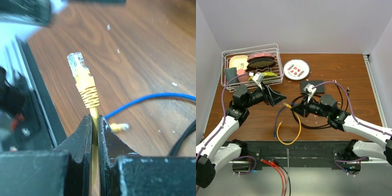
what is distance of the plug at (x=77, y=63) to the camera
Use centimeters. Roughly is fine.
around 14 cm
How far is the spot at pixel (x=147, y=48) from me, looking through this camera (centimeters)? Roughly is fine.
around 39 cm
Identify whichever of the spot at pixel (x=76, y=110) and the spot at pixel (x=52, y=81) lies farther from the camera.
the spot at pixel (x=52, y=81)
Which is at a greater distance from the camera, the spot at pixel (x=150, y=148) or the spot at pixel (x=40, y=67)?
the spot at pixel (x=40, y=67)
